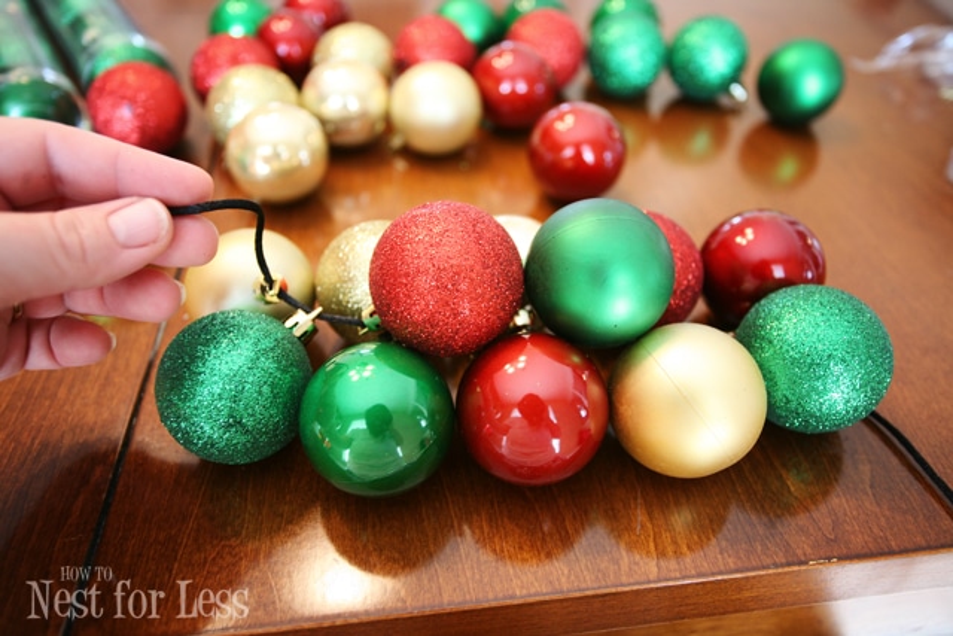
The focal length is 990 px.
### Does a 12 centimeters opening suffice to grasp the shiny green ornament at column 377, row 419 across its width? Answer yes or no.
Yes

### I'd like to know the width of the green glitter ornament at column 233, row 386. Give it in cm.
6.0 centimeters

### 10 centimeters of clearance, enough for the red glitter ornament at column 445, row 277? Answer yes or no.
Yes

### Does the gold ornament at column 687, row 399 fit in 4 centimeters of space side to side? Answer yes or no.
No

